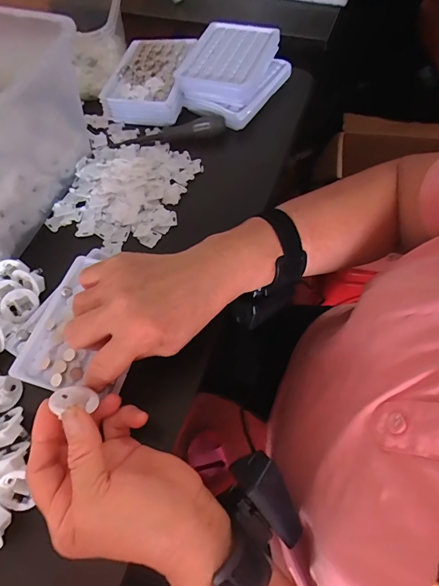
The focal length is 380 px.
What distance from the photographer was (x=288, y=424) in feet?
1.305

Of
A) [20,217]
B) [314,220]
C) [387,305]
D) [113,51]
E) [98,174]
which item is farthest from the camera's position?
[113,51]

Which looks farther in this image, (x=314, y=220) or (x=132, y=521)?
(x=314, y=220)

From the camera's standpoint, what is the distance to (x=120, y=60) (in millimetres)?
516

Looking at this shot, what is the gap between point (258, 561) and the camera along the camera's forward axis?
24.6 cm

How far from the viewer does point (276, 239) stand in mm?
319

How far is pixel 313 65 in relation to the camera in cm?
68.6

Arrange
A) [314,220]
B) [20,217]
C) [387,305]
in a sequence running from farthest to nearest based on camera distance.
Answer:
[20,217], [314,220], [387,305]

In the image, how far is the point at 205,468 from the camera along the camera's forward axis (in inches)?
39.17

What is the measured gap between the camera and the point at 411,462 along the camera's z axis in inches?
8.72

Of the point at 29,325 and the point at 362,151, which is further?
the point at 362,151

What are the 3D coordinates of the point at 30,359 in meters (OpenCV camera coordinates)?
(-0.165, 0.058, 0.331)

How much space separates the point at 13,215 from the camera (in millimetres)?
383

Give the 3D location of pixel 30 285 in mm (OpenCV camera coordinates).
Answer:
(-185, -7, 370)

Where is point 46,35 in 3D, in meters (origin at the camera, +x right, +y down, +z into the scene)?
(-0.175, -0.260, 0.383)

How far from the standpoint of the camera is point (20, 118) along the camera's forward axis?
15.85 inches

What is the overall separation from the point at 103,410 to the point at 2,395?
105 millimetres

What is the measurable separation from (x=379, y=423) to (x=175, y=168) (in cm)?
34.8

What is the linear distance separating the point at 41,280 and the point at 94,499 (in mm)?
229

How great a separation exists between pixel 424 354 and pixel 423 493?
0.080 metres

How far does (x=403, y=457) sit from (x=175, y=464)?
15.1cm

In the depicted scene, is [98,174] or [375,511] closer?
[375,511]

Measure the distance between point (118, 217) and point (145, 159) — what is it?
3.32 inches
